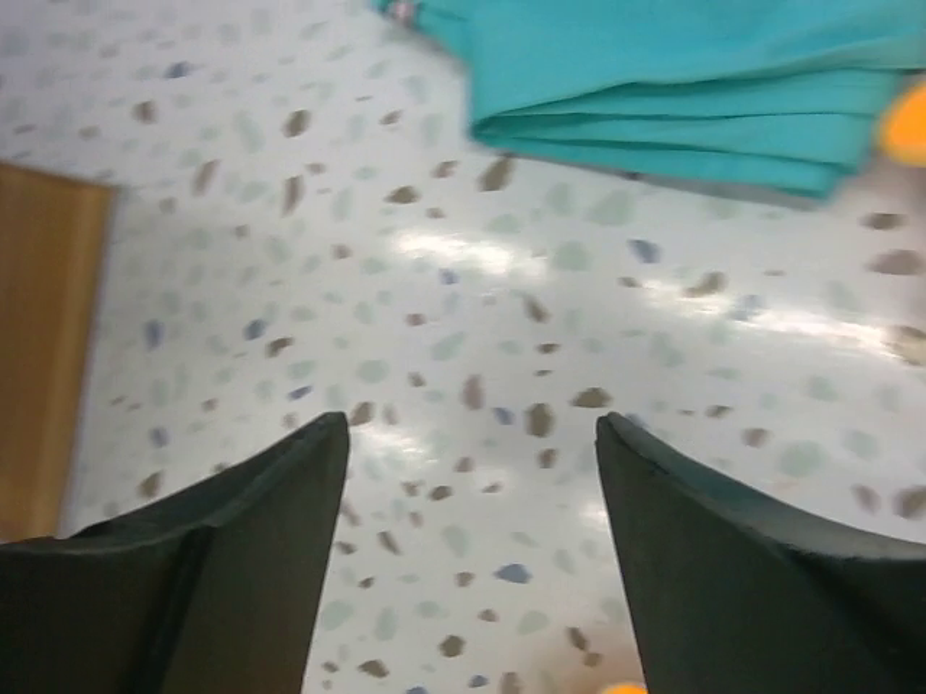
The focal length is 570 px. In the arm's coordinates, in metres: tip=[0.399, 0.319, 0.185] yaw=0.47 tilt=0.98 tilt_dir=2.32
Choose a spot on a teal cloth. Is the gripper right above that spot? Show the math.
Teal cloth: at (757, 93)
Where the gripper would land: (592, 402)
Error right in the picture ≈ 0.080 m
Error up in the picture ≈ 0.134 m
Picture right, in the arm's axes = (cos(yaw), sin(yaw)) = (cos(0.47), sin(0.47)) = (0.892, 0.453)
Picture up, in the arm's axes = (-sin(yaw), cos(yaw)) = (-0.453, 0.892)
Move = error right · picture right + error up · picture up = 0.080 · (0.892, 0.453) + 0.134 · (-0.453, 0.892) = (0.011, 0.156) m
Goal = tip + move = (0.399, 0.319) + (0.011, 0.156) = (0.410, 0.475) m
Length of the move = √(0.011² + 0.156²) = 0.156 m
Lined up (within 0.02 m)? 0.156 ≥ 0.02, so no
